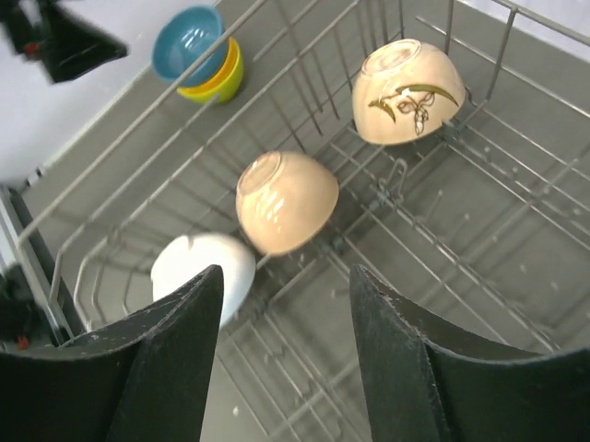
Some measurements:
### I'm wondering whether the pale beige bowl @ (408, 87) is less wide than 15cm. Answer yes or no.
Yes.

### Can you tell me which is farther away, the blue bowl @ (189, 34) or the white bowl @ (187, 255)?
The blue bowl is more distant.

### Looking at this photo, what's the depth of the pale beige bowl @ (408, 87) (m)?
Approximately 0.336m.

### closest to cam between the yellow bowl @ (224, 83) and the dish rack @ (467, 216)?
the dish rack

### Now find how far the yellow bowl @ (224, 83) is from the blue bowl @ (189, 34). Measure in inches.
Straight line: 3.8in.

